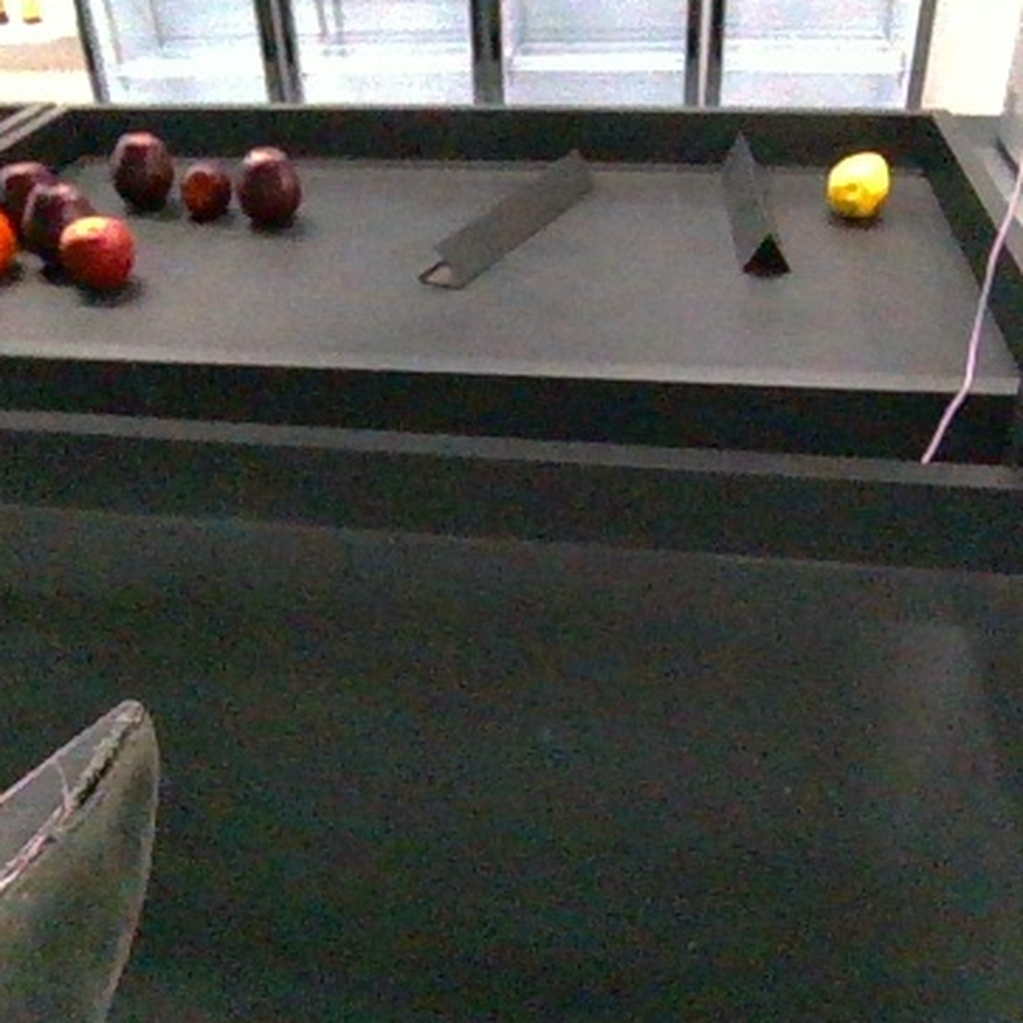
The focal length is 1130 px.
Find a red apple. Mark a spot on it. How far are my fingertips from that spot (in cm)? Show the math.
Where the fingertips would meet: pixel (612, 753), depth: about 10.0 cm
Red apple: pixel (271, 193), depth: about 129.5 cm
Forward = object depth - fingertip depth = 129.5 - 10.0 = 119.5 cm
Right of the fingertips: about -30.0 cm
Down from the fingertips: about -37.8 cm
Straight-line distance = sqrt(forward^2 + right^2 + down^2) = sqrt(119.5^2 + (-30.0)^2 + (-37.8)^2) = 128.9 cm
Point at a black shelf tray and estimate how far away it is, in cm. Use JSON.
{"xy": [821, 339], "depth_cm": 102.9}
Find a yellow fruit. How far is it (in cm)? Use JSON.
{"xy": [858, 184], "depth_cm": 125.9}
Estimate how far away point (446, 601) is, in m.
0.739
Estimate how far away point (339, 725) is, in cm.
64.5
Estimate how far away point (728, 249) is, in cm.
122.3
